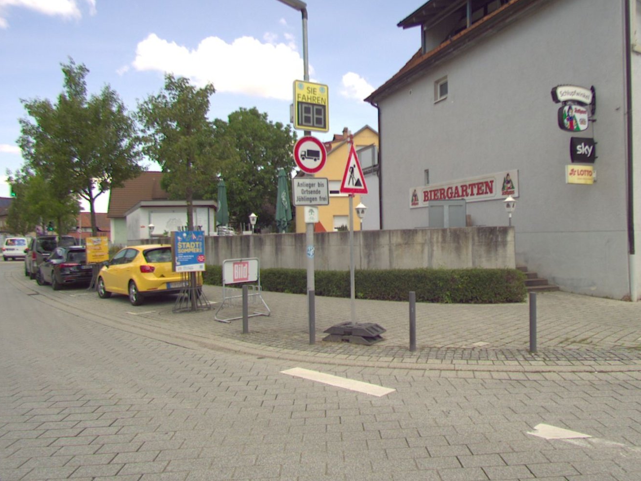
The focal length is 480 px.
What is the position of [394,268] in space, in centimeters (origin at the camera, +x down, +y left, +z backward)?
(68, -185, -1195)

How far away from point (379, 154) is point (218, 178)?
36.4ft

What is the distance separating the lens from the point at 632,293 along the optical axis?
991cm

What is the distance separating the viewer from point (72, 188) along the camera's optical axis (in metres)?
15.6

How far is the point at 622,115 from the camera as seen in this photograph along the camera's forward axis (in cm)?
995

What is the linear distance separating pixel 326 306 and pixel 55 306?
7.30 metres

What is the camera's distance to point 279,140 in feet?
173

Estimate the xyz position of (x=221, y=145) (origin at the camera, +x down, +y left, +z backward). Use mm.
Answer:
(-1949, 2050, -10388)

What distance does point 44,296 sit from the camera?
625 inches

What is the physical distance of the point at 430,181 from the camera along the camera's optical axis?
56.2 ft

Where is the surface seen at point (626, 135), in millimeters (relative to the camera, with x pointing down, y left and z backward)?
(-2201, -6622, -9914)

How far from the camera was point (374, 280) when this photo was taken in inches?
449

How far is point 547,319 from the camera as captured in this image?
8.18 meters

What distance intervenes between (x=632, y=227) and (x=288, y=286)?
8609 millimetres

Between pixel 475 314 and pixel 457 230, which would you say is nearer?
pixel 475 314

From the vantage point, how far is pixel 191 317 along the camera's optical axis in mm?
10154

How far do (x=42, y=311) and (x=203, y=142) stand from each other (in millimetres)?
5910

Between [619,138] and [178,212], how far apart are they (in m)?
21.1

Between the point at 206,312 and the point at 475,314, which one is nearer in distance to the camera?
the point at 475,314

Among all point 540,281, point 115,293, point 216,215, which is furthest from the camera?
point 216,215

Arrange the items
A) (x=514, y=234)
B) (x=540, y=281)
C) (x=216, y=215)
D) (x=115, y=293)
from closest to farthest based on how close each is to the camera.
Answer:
(x=514, y=234), (x=540, y=281), (x=115, y=293), (x=216, y=215)

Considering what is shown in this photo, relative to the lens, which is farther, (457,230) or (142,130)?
(457,230)

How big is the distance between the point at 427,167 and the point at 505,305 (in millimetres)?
8317
